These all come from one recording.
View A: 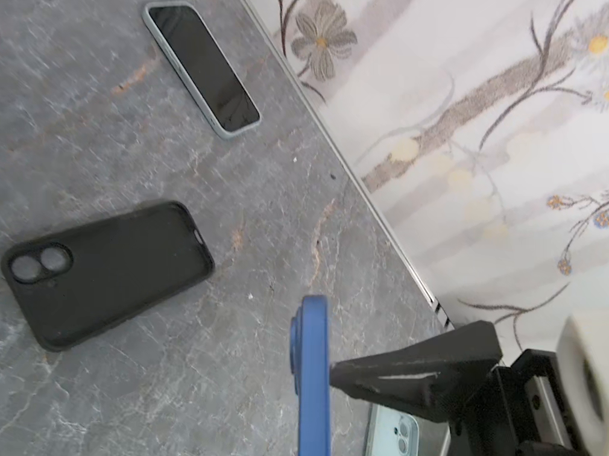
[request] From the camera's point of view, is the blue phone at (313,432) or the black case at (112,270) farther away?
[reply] That would be the black case.
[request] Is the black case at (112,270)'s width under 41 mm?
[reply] no
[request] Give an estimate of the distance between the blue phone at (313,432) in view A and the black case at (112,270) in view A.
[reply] Roughly 273 mm in a straight line.
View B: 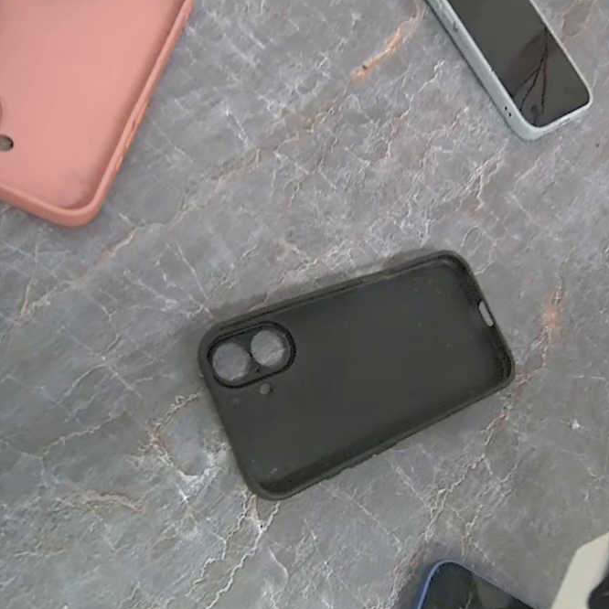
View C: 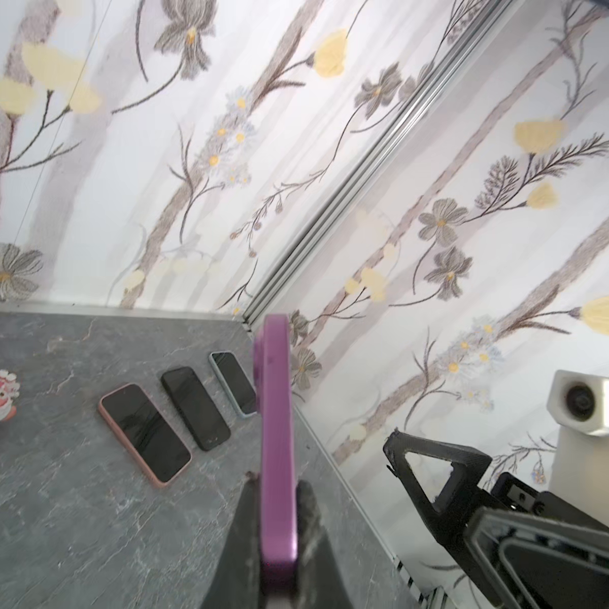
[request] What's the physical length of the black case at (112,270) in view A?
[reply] That's around 150 mm.
